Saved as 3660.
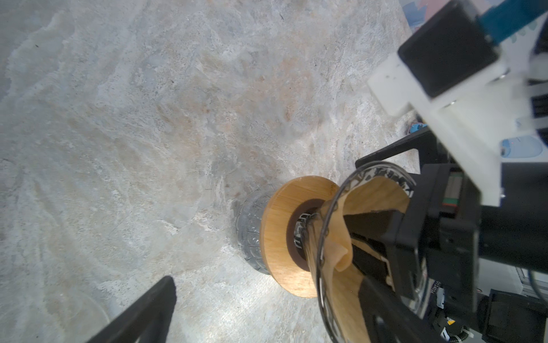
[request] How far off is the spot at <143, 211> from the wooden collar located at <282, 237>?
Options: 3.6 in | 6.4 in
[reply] 6.4 in
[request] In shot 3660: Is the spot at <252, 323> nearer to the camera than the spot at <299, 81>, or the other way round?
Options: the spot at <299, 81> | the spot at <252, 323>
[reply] the spot at <252, 323>
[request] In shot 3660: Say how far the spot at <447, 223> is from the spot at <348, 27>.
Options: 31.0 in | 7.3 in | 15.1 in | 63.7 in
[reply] 15.1 in
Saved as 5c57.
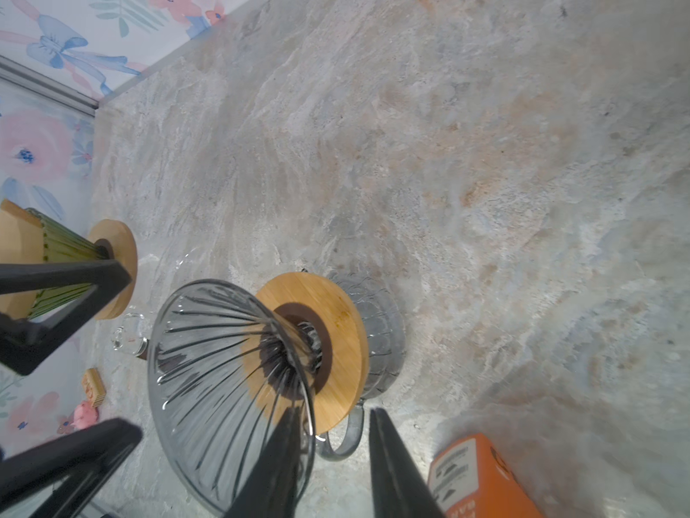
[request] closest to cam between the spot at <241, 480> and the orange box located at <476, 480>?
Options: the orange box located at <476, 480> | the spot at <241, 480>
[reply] the spot at <241, 480>
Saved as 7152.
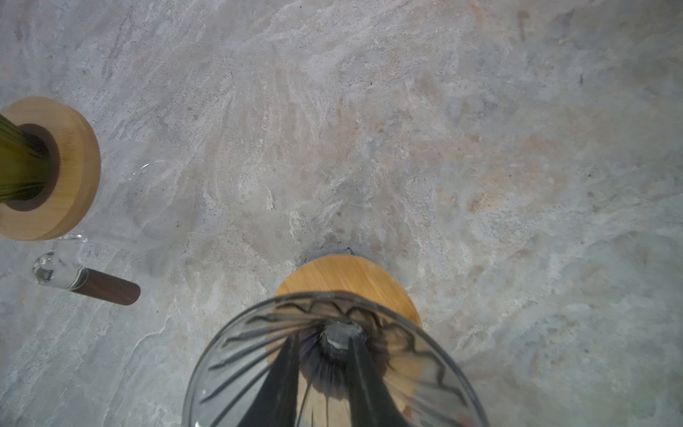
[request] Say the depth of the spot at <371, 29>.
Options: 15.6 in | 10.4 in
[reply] 10.4 in
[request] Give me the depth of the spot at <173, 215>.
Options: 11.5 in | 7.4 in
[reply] 11.5 in
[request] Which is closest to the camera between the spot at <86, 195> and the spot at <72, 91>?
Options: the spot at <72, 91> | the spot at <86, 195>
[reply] the spot at <86, 195>
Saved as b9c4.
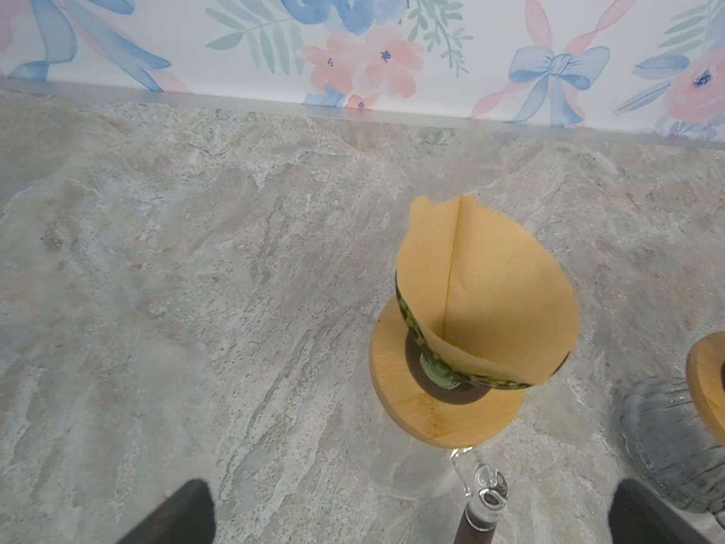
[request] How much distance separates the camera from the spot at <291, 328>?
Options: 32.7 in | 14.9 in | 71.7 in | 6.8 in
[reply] 14.9 in
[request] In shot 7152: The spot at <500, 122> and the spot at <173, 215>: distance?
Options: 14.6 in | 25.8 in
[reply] 14.6 in
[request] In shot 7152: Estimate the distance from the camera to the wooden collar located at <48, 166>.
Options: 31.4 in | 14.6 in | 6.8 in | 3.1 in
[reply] 6.8 in
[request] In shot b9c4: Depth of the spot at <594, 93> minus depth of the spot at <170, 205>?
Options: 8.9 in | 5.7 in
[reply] 5.7 in
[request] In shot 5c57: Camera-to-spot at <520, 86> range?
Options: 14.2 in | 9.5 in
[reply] 9.5 in
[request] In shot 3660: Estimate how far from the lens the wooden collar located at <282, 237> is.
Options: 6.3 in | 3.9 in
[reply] 6.3 in
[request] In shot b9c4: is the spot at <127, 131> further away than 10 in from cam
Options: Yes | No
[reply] Yes
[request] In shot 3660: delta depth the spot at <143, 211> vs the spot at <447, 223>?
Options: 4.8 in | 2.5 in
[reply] 4.8 in
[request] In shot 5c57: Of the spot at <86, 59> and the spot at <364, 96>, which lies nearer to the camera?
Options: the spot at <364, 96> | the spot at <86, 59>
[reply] the spot at <364, 96>
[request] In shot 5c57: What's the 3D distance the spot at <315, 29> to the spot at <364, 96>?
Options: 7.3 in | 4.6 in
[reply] 4.6 in
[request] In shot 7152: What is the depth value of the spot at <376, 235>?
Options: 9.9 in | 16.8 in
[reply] 9.9 in
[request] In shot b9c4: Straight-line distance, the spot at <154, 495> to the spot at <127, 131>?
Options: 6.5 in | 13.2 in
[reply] 13.2 in
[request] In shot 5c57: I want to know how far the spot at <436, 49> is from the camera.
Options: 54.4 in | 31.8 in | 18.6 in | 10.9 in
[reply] 10.9 in
